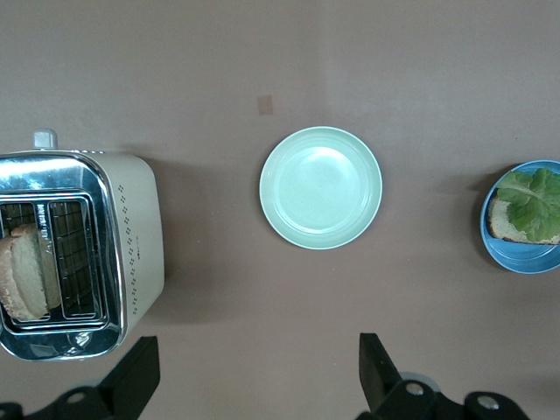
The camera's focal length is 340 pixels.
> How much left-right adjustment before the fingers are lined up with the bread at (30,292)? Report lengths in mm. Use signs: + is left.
265
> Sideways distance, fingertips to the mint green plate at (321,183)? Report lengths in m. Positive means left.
-0.074
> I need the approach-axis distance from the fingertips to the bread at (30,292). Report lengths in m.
0.197
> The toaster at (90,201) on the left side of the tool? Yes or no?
Yes.
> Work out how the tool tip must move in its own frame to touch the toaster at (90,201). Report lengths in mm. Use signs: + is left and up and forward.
[205, 57, 217]
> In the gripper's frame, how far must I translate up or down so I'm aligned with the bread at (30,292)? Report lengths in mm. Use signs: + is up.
-41
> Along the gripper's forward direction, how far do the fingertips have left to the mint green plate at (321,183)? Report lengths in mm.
408
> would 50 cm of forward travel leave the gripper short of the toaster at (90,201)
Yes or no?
No.
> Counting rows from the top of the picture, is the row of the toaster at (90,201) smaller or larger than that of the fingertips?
Smaller.
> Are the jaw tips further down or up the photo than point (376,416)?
Up.
